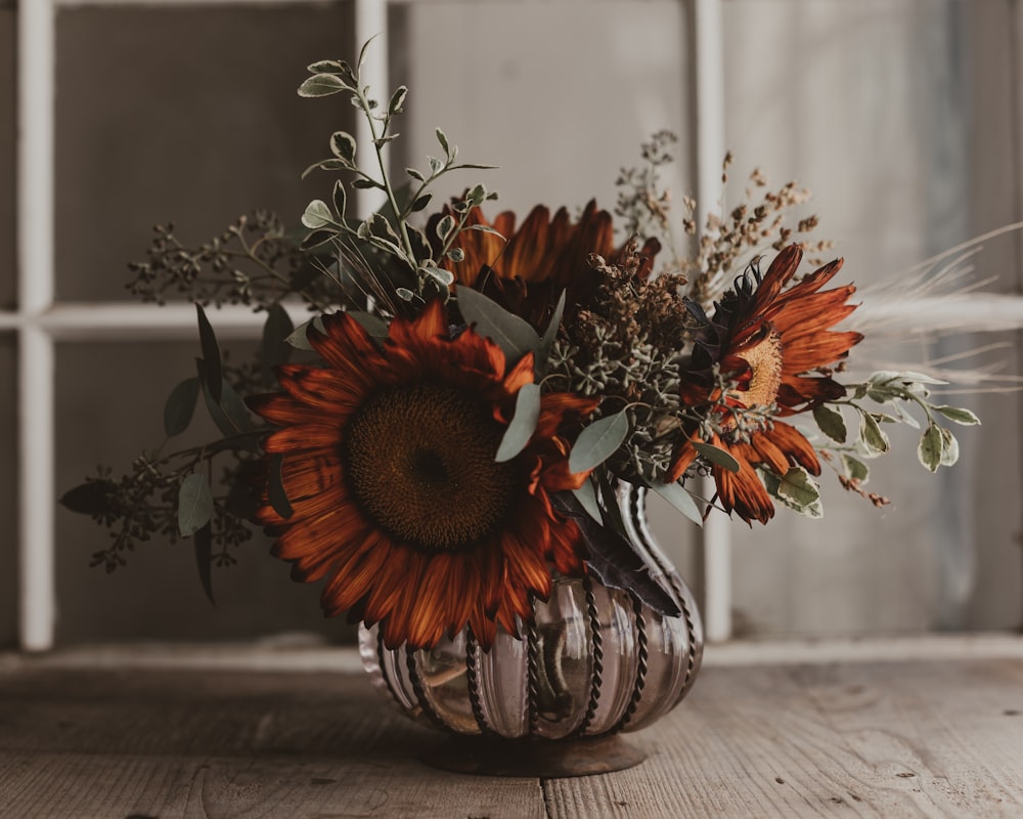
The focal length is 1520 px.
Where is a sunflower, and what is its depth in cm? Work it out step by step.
Pixel: (419, 479)
Edges: (312, 332), (515, 633)
Size in pixels = √((515 − 312)² + (633 − 332)²) = 363 px
Actual size ≈ 15.9 cm
Distance = focal length × actual size ÷ size in pixels = 1520 × 15.9 ÷ 363 = 66.6 cm
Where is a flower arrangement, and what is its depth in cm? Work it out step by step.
Pixel: (499, 386)
Edges: (70, 497), (935, 380)
Size in pixels = √((935 − 70)² + (497 − 380)²) = 873 px
Actual size ≈ 39.1 cm
Distance = focal length × actual size ÷ size in pixels = 1520 × 39.1 ÷ 873 = 68.1 cm
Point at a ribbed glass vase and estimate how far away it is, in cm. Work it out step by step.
Pixel: (556, 659)
Edges: (396, 702), (700, 622)
Size in pixels = √((700 − 396)² + (702 − 622)²) = 314 px
Actual size ≈ 14.8 cm
Distance = focal length × actual size ÷ size in pixels = 1520 × 14.8 ÷ 314 = 71.6 cm
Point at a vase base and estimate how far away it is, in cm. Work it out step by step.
Pixel: (534, 756)
Edges: (419, 758), (645, 756)
Size in pixels = √((645 − 419)² + (758 − 756)²) = 226 px
Actual size ≈ 10.9 cm
Distance = focal length × actual size ÷ size in pixels = 1520 × 10.9 ÷ 226 = 73.3 cm
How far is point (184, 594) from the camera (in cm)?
100.7
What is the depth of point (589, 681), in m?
0.708
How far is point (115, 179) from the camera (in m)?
1.014
